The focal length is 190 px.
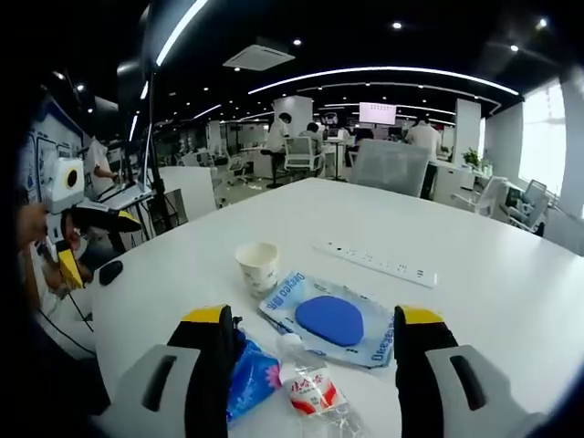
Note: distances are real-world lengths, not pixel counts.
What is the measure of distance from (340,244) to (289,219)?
207 millimetres

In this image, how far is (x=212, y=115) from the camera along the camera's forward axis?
4.774m

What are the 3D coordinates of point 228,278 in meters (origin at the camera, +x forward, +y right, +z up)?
(0.369, -0.165, -0.117)

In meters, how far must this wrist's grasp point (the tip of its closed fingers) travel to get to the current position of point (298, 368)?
0.117

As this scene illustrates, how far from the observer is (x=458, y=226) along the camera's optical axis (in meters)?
0.550

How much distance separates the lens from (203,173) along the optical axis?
186.7cm

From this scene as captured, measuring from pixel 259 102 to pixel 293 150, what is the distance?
3599 mm

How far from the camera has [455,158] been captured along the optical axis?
358.7 centimetres

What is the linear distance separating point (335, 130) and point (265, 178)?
6.397 ft

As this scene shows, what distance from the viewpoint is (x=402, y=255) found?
0.429 metres

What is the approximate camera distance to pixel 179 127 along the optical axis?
169.21 inches

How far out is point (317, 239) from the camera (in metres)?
0.509

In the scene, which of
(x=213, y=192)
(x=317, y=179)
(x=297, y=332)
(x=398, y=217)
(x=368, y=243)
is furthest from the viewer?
(x=213, y=192)

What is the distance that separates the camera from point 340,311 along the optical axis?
0.277 m

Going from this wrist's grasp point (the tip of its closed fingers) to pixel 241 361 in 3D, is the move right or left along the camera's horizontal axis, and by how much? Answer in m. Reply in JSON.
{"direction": "left", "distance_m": 0.091}

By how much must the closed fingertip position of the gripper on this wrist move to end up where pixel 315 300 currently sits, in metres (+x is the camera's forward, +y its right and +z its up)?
(0.171, 0.001, -0.072)

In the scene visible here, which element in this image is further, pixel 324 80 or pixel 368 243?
pixel 324 80

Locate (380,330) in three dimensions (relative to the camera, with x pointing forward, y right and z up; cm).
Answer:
(23.8, 10.8, -15.9)

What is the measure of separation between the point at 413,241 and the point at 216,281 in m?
0.506

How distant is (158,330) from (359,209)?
2.278 ft

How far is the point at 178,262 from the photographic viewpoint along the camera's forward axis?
0.407 meters

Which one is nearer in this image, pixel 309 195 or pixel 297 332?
pixel 297 332

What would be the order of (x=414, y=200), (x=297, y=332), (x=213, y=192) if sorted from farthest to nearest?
(x=213, y=192) > (x=414, y=200) > (x=297, y=332)

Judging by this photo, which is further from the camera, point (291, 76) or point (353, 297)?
point (291, 76)

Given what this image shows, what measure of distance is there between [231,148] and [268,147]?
7.256 feet

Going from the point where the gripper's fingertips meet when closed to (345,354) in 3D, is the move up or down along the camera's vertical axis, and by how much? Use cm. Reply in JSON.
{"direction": "down", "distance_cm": 12.2}

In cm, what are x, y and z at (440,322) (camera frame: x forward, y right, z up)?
(6.9, 6.5, -4.9)
